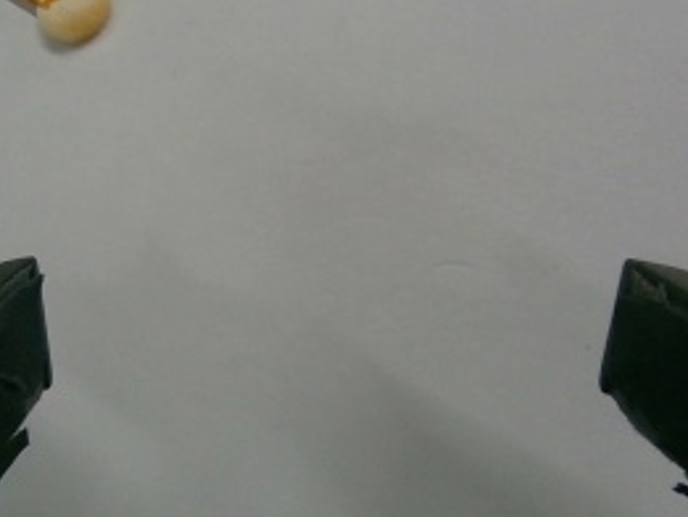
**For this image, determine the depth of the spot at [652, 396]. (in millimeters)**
86 mm

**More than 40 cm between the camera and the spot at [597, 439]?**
No

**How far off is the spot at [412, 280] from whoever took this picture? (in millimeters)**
160 mm

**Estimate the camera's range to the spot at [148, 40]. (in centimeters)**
20.0 cm

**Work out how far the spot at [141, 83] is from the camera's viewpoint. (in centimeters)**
19.1 cm

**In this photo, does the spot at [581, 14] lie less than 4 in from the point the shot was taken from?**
No

